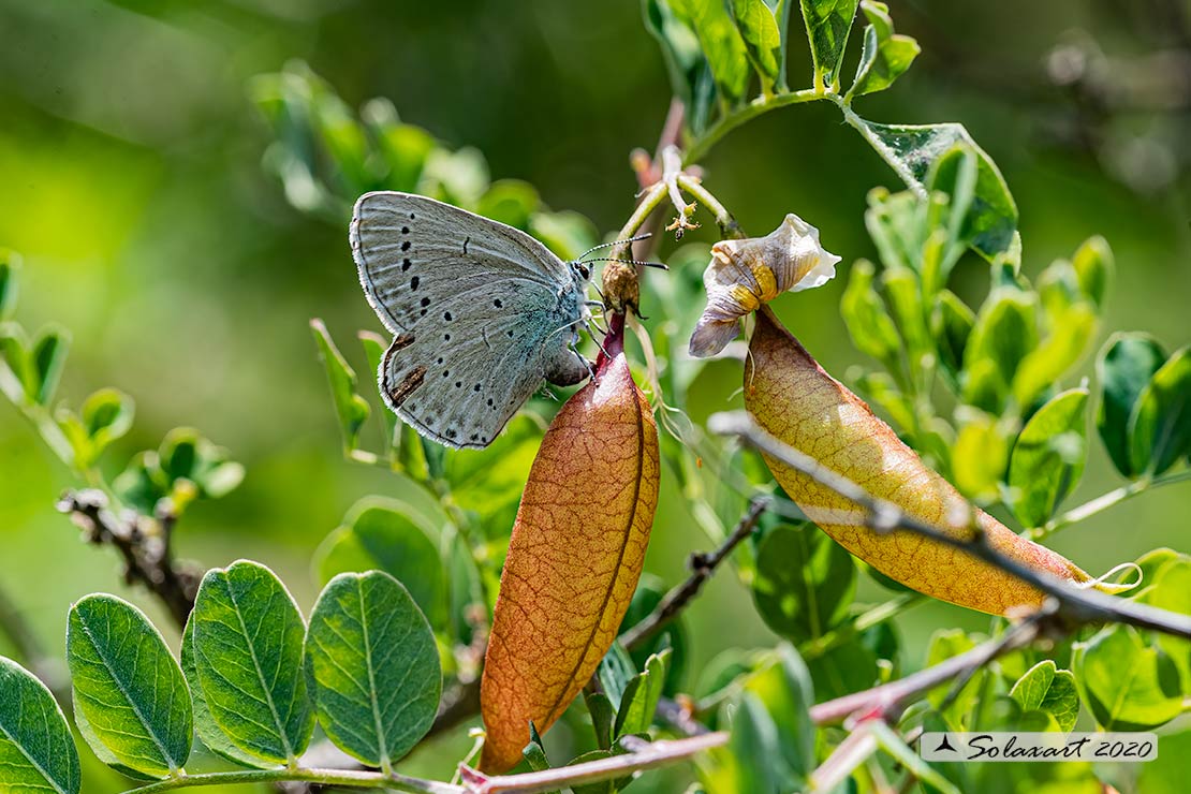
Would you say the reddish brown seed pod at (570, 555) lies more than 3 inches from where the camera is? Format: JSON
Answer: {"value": true}
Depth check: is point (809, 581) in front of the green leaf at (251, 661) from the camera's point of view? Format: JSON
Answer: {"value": false}
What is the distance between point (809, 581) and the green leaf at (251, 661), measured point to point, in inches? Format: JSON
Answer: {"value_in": 2.4}
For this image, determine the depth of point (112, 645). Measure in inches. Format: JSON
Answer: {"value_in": 6.3}
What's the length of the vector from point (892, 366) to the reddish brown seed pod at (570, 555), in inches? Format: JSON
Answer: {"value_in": 2.3}
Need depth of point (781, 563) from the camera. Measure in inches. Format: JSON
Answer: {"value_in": 7.4}
